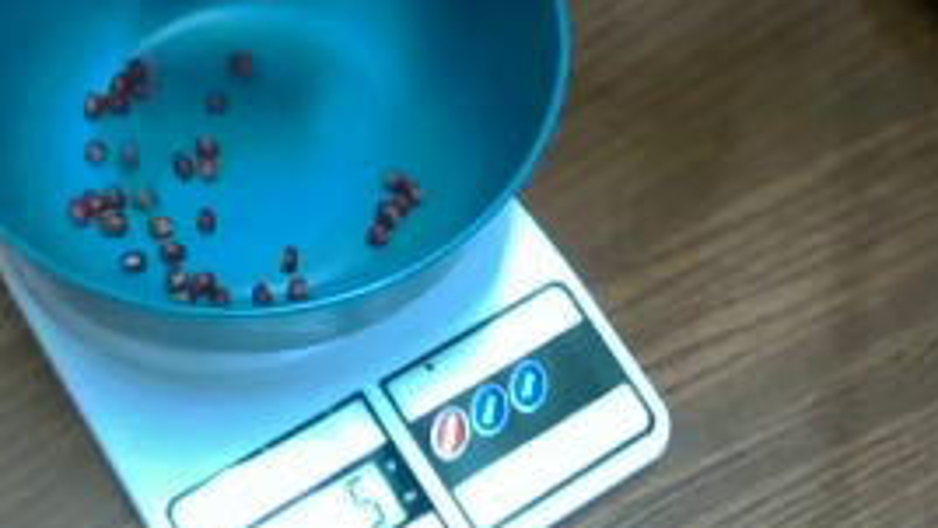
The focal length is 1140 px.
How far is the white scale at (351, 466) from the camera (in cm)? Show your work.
Real span ≈ 15.0 cm
Edges: (121, 478), (543, 236)
Apparent span = √((543 - 121)² + (478 - 236)²) = 486 px
Distance from the camera = focal length × real span / apparent span = 1140 × 15.0 / 486 = 35.2 cm
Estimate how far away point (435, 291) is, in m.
0.35
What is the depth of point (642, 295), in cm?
38.1
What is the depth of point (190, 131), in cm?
35.1
